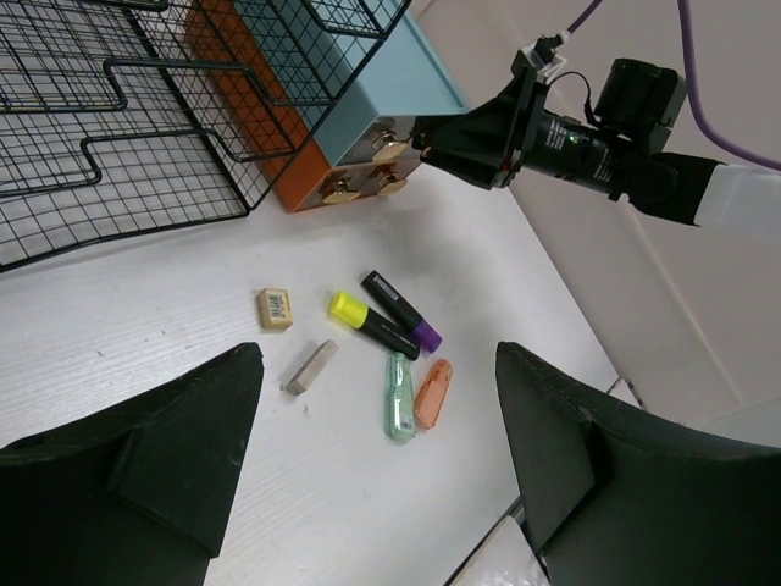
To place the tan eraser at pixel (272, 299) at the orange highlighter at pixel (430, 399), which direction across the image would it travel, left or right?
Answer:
right
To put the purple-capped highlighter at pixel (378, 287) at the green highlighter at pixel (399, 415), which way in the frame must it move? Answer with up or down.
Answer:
down
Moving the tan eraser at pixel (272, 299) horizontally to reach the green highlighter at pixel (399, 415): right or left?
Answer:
right
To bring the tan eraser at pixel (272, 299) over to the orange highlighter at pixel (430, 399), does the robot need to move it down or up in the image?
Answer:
down
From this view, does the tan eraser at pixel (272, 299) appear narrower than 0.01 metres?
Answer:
no
